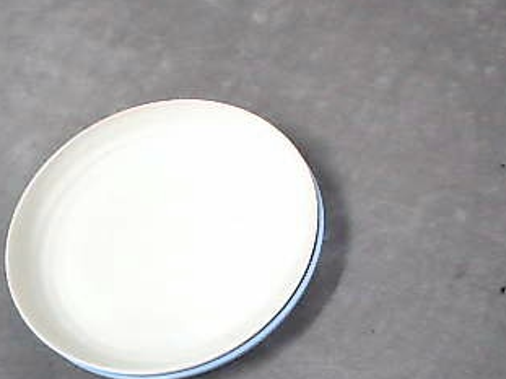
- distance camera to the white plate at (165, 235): 48 centimetres
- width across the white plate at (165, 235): 20 centimetres
